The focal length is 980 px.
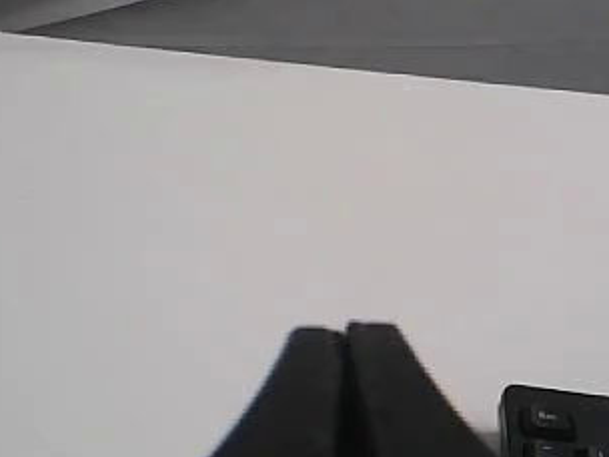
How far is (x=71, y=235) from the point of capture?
47.3 centimetres

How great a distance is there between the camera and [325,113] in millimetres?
577

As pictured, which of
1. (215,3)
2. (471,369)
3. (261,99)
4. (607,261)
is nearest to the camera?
(471,369)

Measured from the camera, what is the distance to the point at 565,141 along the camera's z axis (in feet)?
1.86

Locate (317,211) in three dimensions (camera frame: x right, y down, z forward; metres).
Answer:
(0.007, -0.009, 0.502)

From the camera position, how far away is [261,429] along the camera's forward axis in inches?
3.55

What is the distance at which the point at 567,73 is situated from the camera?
3.416 ft

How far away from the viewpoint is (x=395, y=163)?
540 millimetres

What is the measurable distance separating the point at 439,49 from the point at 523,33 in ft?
0.29

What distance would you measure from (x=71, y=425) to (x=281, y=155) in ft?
0.70

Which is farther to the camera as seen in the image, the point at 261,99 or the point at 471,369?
the point at 261,99

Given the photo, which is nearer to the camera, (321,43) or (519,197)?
(519,197)

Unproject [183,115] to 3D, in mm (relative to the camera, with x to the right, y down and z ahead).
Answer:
(-70, -65, 566)

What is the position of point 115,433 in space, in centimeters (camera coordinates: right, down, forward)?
(-7.0, 7.6, 37.5)

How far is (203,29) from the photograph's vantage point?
1029 millimetres

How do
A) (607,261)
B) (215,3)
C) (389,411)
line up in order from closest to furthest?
(389,411) → (607,261) → (215,3)

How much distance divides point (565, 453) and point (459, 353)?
0.280 ft

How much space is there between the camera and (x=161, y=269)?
1.494 feet

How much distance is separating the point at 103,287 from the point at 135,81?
7.43 inches

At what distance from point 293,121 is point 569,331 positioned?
20.9 cm

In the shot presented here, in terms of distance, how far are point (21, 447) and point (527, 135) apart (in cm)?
33.8

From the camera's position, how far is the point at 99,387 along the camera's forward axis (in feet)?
1.29

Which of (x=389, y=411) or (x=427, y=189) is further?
(x=427, y=189)
